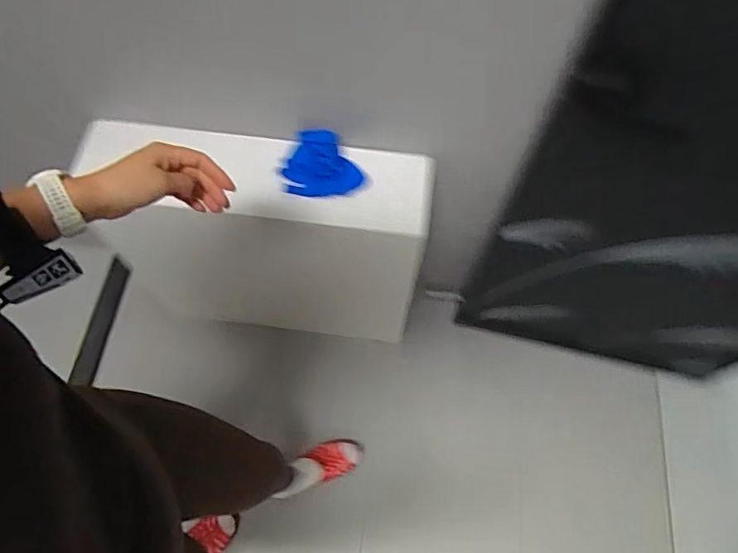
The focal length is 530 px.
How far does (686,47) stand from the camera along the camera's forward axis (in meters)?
0.645

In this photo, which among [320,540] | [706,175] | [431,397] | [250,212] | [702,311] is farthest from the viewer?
[431,397]

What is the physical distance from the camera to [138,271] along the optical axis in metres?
1.281

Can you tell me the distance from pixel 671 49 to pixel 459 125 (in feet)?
0.995

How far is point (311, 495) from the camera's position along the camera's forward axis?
142.2 cm

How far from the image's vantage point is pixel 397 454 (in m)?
1.485

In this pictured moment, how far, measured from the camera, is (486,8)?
593 mm

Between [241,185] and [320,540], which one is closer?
[241,185]

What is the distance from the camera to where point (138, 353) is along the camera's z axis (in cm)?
140.3

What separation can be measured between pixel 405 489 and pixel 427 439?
5.79 inches

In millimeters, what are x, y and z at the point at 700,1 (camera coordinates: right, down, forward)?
(368, -306, 593)

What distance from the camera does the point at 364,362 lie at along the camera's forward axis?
1.567m

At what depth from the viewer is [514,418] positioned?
1460mm

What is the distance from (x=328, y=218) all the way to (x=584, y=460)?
0.955 metres

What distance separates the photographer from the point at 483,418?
1.481m

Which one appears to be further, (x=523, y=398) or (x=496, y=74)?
(x=523, y=398)

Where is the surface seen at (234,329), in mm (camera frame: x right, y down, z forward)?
(-381, 152, 1518)

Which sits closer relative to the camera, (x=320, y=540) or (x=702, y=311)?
(x=702, y=311)

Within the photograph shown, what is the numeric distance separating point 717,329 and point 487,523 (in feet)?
2.353

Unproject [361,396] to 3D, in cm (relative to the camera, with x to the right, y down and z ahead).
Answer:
(-2.2, 34.9, 154.8)

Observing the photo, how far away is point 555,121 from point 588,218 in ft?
0.779

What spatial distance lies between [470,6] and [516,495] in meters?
1.189

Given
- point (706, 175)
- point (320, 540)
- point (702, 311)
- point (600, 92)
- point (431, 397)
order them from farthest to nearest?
point (431, 397) → point (320, 540) → point (702, 311) → point (706, 175) → point (600, 92)
